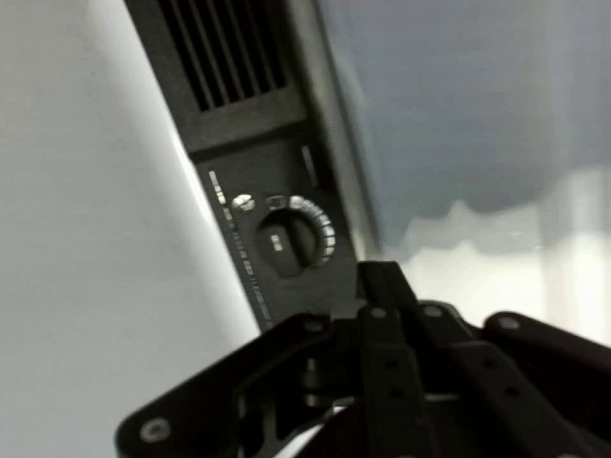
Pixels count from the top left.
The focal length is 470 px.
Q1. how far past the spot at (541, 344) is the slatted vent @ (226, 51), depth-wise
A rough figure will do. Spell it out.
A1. four centimetres

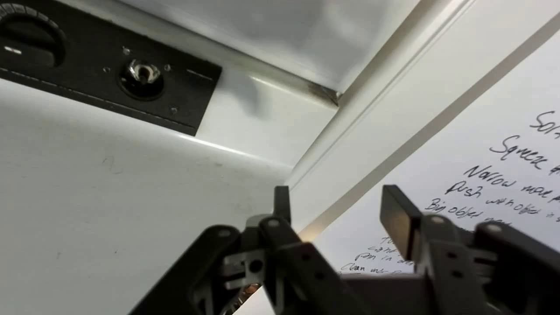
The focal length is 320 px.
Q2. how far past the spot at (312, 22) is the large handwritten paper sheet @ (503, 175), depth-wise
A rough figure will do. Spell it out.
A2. ten centimetres

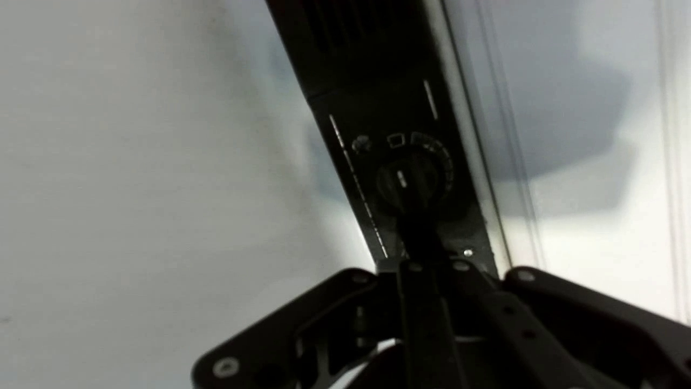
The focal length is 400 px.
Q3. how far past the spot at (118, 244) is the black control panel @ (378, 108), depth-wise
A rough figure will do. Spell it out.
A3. four centimetres

